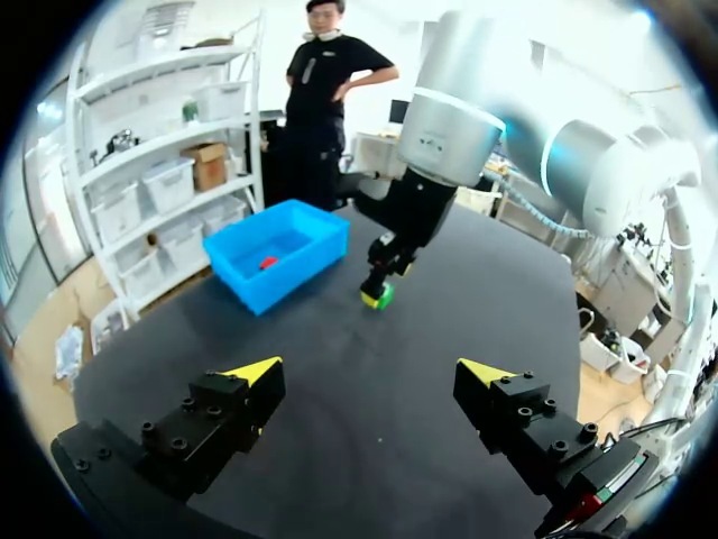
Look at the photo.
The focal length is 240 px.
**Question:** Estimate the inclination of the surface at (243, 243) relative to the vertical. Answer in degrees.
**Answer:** Approximately 6°.

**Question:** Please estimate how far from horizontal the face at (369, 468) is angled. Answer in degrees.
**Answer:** Approximately 0°.

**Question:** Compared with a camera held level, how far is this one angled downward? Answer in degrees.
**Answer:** Approximately 39°.

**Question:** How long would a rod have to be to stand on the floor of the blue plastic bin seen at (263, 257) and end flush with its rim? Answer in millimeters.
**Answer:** Approximately 68 millimeters.

